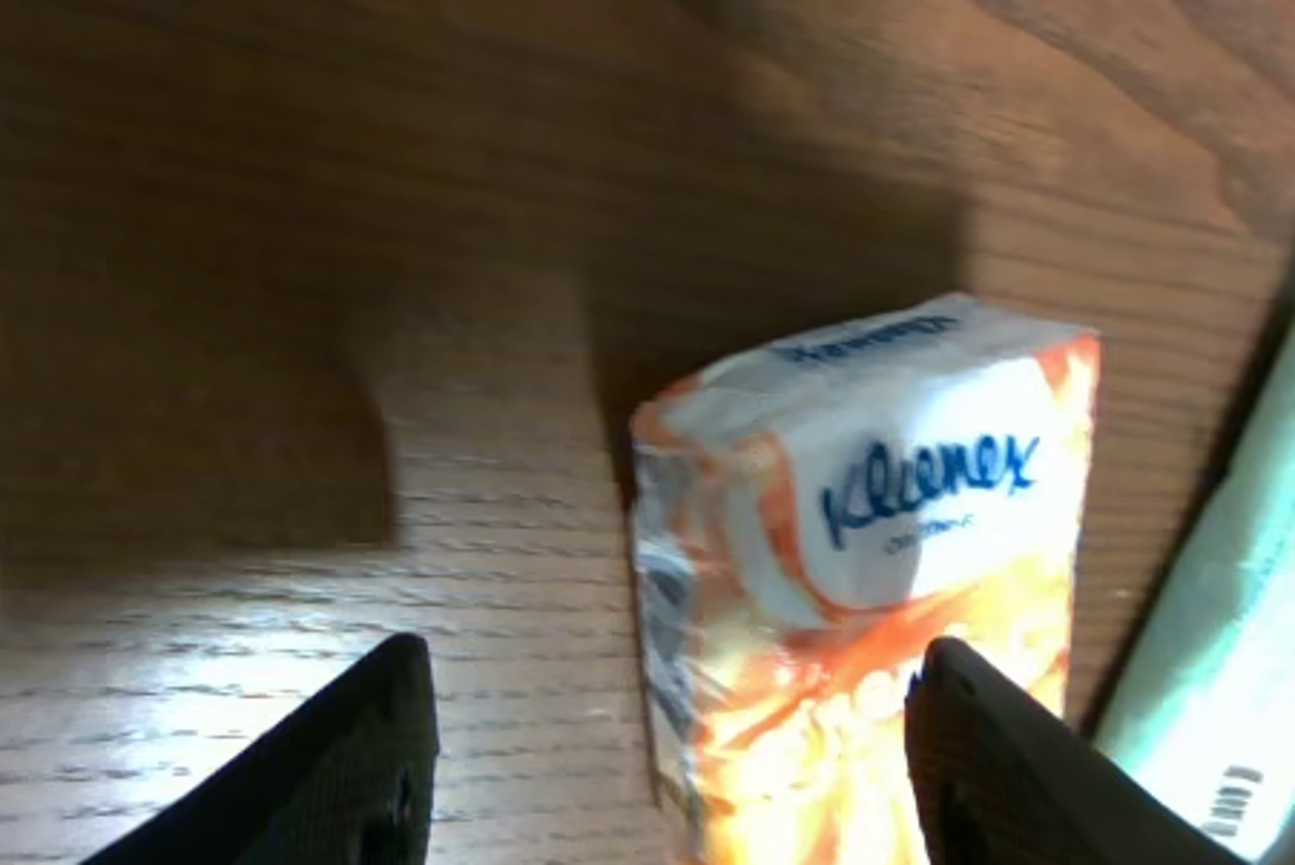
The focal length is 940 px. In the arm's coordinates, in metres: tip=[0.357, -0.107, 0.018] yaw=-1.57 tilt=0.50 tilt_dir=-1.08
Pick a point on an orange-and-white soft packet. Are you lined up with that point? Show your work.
Orange-and-white soft packet: pixel (865, 461)
Where the gripper would land: (562, 574)
Error right in the picture ≈ 0.023 m
Error up in the picture ≈ 0.022 m
Picture right, in the arm's axes = (cos(yaw), sin(yaw)) = (cos(-1.57), sin(-1.57)) = (0.001, -1.000)
Picture up, in the arm's axes = (-sin(yaw), cos(yaw)) = (1.000, 0.001)
Move = error right * picture right + error up * picture up = 0.023 * (0.001, -1.000) + 0.022 * (1.000, 0.001) = (0.022, -0.023) m
Goal = tip + move = (0.357, -0.107) + (0.022, -0.023) = (0.379, -0.130) m
Length of the move = sqrt(0.022^2 + (-0.023)^2) = 0.032 m
Lined up (within 0.02 m)? 0.032 >= 0.02, so no
